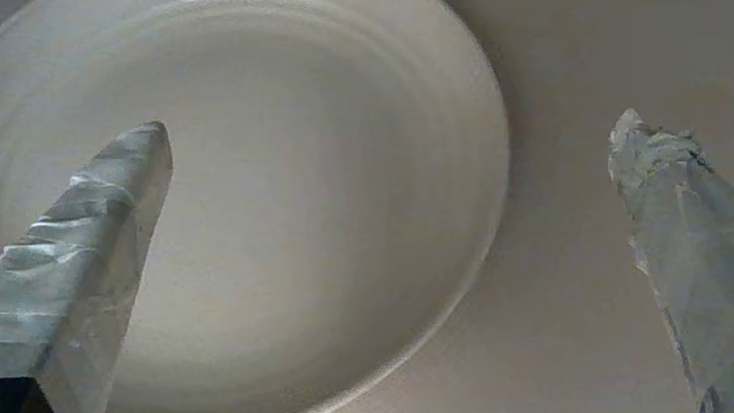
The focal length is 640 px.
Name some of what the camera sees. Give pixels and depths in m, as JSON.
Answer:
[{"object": "dish", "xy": [264, 142], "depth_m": 0.240}]

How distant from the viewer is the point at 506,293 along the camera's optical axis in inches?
8.21

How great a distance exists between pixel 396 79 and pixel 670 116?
4.03 inches

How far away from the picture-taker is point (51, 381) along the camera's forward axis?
0.076 metres

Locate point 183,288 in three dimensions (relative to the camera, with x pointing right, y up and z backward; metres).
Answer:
(-0.060, -0.027, -0.213)

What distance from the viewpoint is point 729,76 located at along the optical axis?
24.7cm

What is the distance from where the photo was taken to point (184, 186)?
23.2 cm

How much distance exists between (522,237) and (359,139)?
0.224 ft

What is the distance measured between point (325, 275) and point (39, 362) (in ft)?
0.460

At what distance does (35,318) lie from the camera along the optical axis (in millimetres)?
80

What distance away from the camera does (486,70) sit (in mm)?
228

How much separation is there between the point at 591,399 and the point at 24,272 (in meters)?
0.160

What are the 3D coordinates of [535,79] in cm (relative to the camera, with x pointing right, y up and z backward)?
(6.5, 5.0, -25.1)

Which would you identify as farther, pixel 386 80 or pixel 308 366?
pixel 386 80

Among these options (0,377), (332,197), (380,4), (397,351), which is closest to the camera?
(0,377)

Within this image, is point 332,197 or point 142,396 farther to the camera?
point 332,197

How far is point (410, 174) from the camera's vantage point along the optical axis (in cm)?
22.9

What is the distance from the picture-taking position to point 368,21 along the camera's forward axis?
257 millimetres
